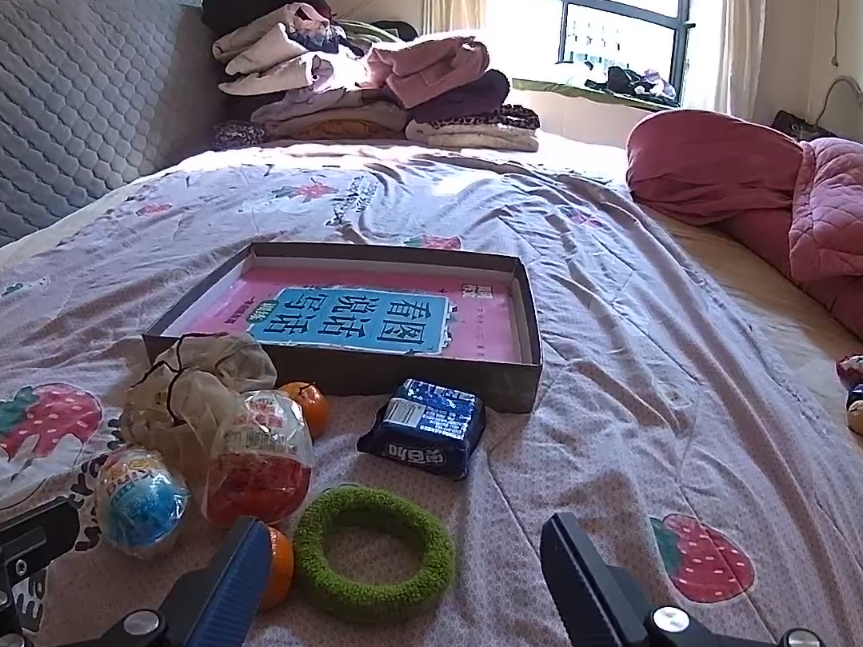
Query: Teleop here, how wide is the blue snack packet at (429, 429) so I can set the jaws?
Result: 5.9 cm
Query: Between the box and the blue snack packet at (429, 429), what's closest to the camera?
Result: the blue snack packet
